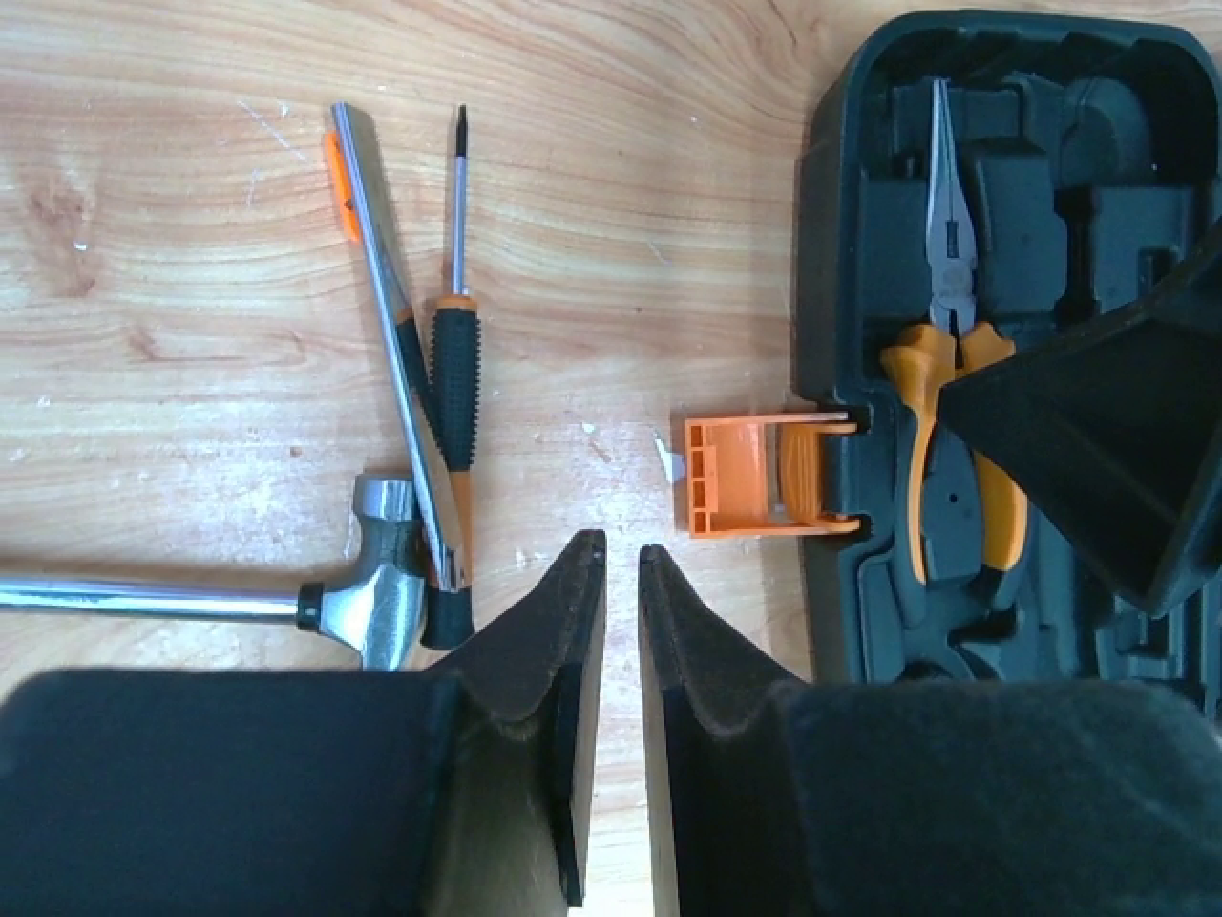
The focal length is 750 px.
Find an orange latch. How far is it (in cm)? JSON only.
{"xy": [732, 497], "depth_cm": 22.7}
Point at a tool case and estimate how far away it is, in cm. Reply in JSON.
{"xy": [1089, 119], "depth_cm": 24.0}
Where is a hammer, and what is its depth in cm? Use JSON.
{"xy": [371, 610], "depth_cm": 18.7}
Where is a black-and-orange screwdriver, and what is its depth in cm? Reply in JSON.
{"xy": [455, 323], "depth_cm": 19.4}
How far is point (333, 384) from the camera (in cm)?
19.6
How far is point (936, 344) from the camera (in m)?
0.218
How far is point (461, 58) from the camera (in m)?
0.198
